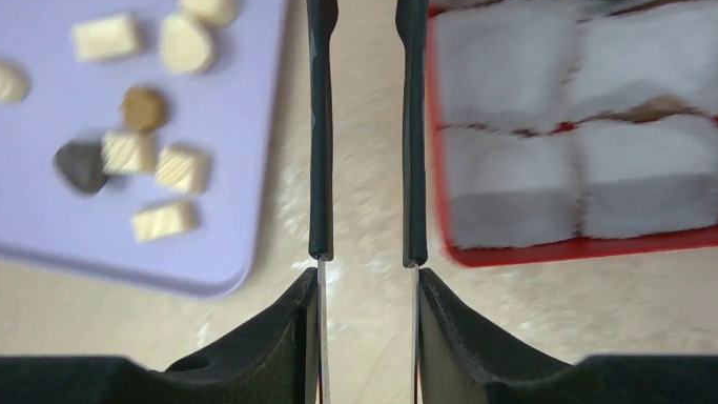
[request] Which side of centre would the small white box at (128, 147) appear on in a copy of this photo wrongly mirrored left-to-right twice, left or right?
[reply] Left.
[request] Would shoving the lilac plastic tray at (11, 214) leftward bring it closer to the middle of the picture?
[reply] No.
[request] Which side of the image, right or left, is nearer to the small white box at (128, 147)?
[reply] Left.
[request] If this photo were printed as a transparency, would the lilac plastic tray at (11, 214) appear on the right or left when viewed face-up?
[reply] Left.
